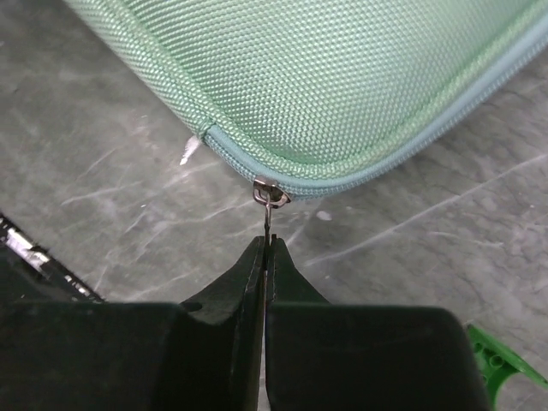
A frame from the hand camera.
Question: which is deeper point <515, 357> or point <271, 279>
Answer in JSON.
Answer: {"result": "point <515, 357>"}

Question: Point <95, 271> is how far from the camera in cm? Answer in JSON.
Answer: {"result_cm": 21.1}

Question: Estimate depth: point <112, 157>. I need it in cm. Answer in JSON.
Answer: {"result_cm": 20.2}

